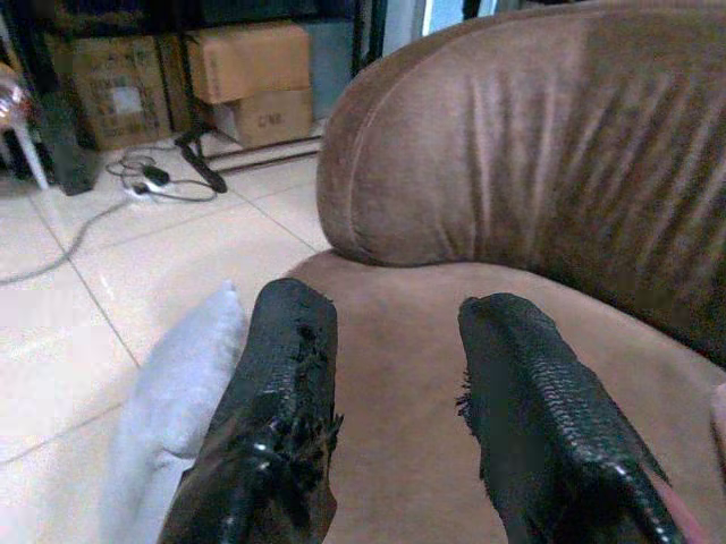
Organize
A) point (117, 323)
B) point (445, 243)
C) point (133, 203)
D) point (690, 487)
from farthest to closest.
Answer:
1. point (133, 203)
2. point (117, 323)
3. point (445, 243)
4. point (690, 487)

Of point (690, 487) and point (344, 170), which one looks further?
point (344, 170)

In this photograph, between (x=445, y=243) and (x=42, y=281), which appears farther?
(x=42, y=281)

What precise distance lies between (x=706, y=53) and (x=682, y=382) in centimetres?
38.3

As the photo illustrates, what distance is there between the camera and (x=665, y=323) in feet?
1.923

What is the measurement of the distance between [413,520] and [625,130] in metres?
0.515

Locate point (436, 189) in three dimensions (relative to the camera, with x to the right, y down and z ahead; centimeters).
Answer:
(9.4, -10.6, 61.7)

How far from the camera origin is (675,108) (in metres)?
0.547

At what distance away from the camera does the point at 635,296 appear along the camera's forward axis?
60.1 centimetres

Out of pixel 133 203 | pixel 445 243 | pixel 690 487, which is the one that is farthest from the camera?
pixel 133 203

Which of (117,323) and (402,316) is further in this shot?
(117,323)

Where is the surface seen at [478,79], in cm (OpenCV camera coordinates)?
(14.5, -24.5, 59.2)

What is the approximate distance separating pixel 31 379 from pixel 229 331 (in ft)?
2.060

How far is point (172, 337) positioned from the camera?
0.587 metres

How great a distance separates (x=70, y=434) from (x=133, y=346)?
21.5cm

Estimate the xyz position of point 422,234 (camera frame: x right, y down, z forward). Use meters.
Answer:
(0.079, -0.049, 0.638)

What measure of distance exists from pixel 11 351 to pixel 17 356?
0.076 ft

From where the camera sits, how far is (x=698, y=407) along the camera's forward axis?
1.580 feet

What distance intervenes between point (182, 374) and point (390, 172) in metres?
0.347

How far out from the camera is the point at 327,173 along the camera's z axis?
609 mm

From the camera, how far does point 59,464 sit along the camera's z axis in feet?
2.606

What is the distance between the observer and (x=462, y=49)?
59.5 centimetres

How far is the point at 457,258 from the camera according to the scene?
679 millimetres
